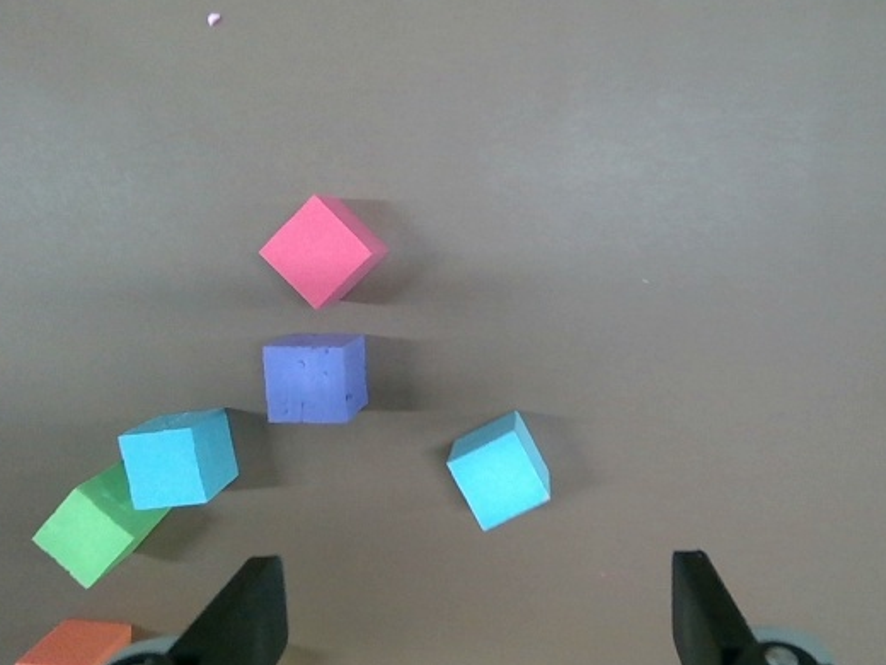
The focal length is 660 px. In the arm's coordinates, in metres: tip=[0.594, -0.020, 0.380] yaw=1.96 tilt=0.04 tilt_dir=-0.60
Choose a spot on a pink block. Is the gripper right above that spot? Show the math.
Pink block: pixel (324, 249)
Going straight down, the gripper lands at: (522, 329)
Offset right in the image ≈ -0.141 m
Offset up in the image ≈ 0.068 m
Image right, in the arm's axes = (cos(yaw), sin(yaw)) = (cos(1.96), sin(1.96)) = (-0.379, 0.925)
Image up, in the arm's axes = (-sin(yaw), cos(yaw)) = (-0.925, -0.379)
Move = offset right × image right + offset up × image up = -0.141 × (-0.379, 0.925) + 0.068 × (-0.925, -0.379) = (-0.009, -0.156) m
Target = tip + move = (0.594, -0.020) + (-0.009, -0.156) = (0.585, -0.176) m
Length of the move = √((-0.009)² + (-0.156)²) = 0.156 m
Lined up (within 0.02 m)? 0.156 ≥ 0.02, so no
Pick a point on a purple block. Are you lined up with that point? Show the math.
Purple block: pixel (317, 379)
Going straight down, the gripper lands at: (522, 329)
Offset right in the image ≈ -0.150 m
Offset up in the image ≈ -0.027 m
Image right, in the arm's axes = (cos(yaw), sin(yaw)) = (cos(1.96), sin(1.96)) = (-0.379, 0.925)
Image up, in the arm's axes = (-sin(yaw), cos(yaw)) = (-0.925, -0.379)
Move = offset right × image right + offset up × image up = -0.150 × (-0.379, 0.925) + (-0.027) × (-0.925, -0.379) = (0.082, -0.129) m
Target = tip + move = (0.594, -0.020) + (0.082, -0.129) = (0.676, -0.149) m
Length of the move = √(0.082² + (-0.129)²) = 0.153 m
Lined up (within 0.02 m)? 0.153 ≥ 0.02, so no
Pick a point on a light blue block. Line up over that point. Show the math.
Light blue block: pixel (176, 456)
Going straight down, the gripper lands at: (522, 329)
Offset right in the image ≈ -0.265 m
Offset up in the image ≈ -0.087 m
Image right, in the arm's axes = (cos(yaw), sin(yaw)) = (cos(1.96), sin(1.96)) = (-0.379, 0.925)
Image up, in the arm's axes = (-sin(yaw), cos(yaw)) = (-0.925, -0.379)
Move = offset right × image right + offset up × image up = -0.265 × (-0.379, 0.925) + (-0.087) × (-0.925, -0.379) = (0.181, -0.212) m
Target = tip + move = (0.594, -0.020) + (0.181, -0.212) = (0.775, -0.232) m
Length of the move = √(0.181² + (-0.212)²) = 0.279 m
Already lined up (within 0.02 m)? 0.279 ≥ 0.02, so no
